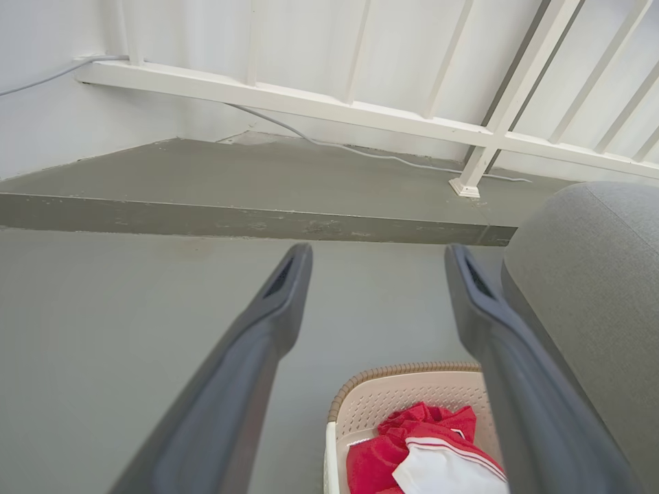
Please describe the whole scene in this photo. A two-fingered gripper points over a smooth grey floor, with a pale basket holding red and white cloth below it. Behind is a low grey ledge with a white railing and a loose cable, against a white wall. A rounded grey upholstered piece sits on the right.
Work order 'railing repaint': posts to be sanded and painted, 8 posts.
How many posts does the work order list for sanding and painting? 8 posts
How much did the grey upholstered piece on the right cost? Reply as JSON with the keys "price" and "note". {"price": null, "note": "The price can't be told from the photo."}
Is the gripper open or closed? The gripper is open.
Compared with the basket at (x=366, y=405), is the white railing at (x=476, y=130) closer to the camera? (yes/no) no
